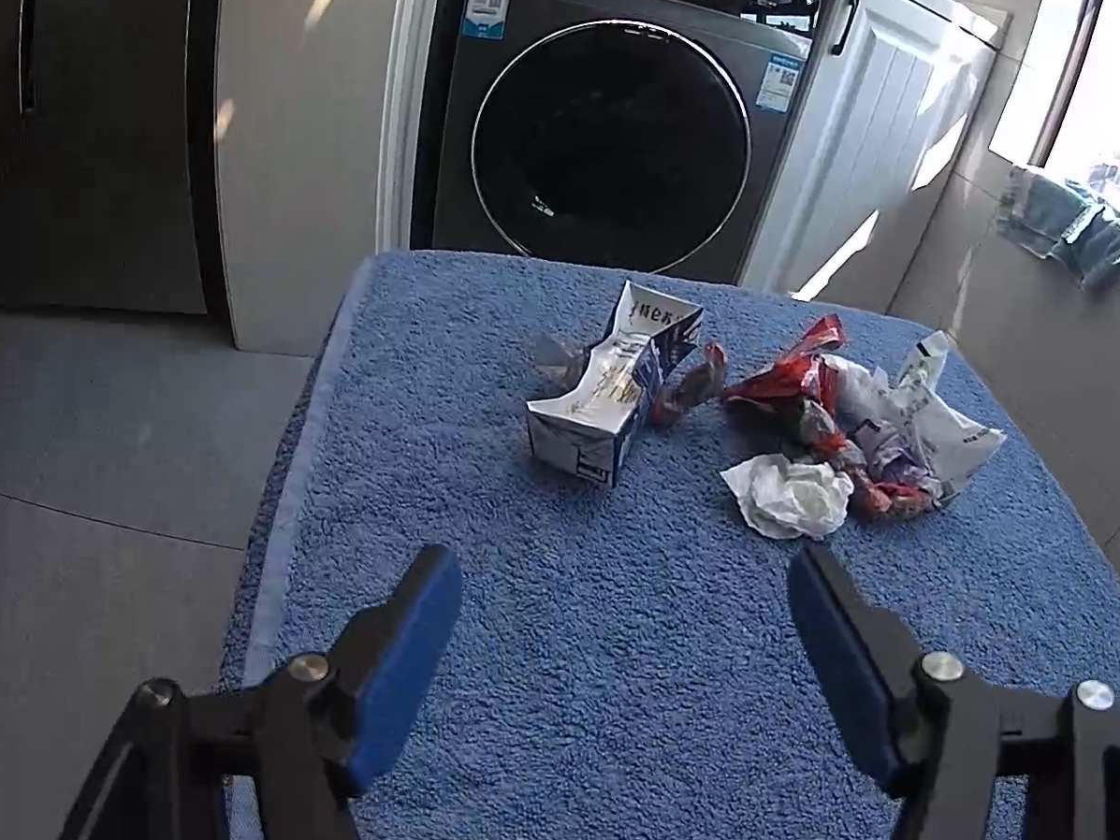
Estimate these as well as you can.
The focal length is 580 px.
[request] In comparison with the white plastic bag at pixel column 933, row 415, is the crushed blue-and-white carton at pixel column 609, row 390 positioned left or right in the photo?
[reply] left
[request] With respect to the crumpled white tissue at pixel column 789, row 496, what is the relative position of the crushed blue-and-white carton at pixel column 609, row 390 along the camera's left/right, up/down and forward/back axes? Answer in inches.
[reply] left: 3.8, up: 2.2 and back: 0.0
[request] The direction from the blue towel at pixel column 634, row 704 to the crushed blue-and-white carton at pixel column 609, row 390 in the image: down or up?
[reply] up
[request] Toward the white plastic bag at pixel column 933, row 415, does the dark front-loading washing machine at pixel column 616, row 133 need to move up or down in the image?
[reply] down
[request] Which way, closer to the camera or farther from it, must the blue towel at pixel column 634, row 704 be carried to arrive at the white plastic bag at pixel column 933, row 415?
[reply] farther
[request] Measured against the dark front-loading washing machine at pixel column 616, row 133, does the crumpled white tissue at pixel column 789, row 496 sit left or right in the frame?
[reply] right
